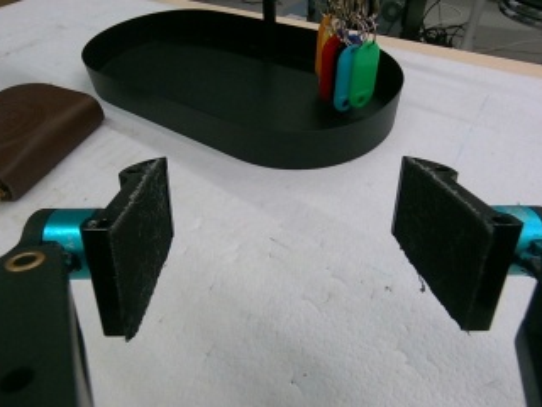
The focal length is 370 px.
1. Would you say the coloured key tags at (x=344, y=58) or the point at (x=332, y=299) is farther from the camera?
The coloured key tags at (x=344, y=58) sits farther back.
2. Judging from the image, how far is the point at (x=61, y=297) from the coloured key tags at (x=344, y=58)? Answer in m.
The distance is about 0.241 m.
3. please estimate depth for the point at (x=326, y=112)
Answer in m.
Its depth is about 0.289 m.
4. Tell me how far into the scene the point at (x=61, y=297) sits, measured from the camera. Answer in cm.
Roughly 5.9 cm from the viewpoint.
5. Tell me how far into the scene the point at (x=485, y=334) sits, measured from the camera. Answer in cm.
Roughly 16.2 cm.
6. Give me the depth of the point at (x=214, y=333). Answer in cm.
16.6 cm.
